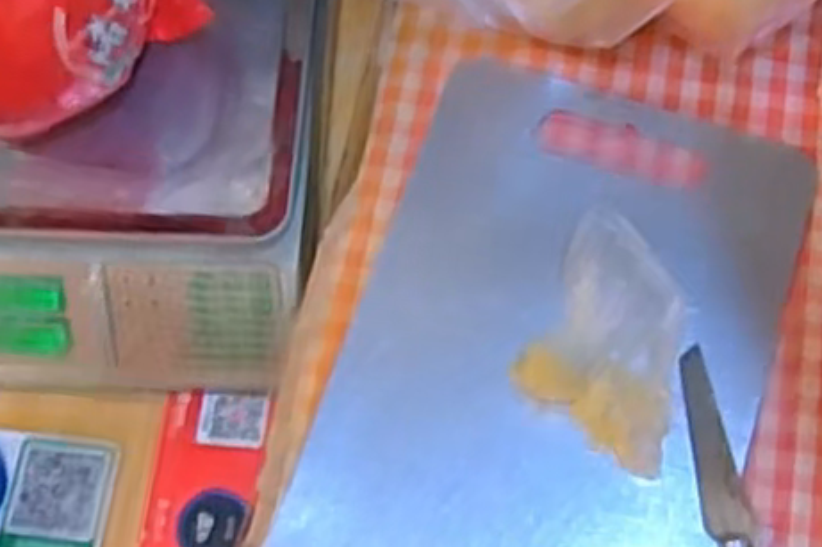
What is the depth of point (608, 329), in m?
0.639
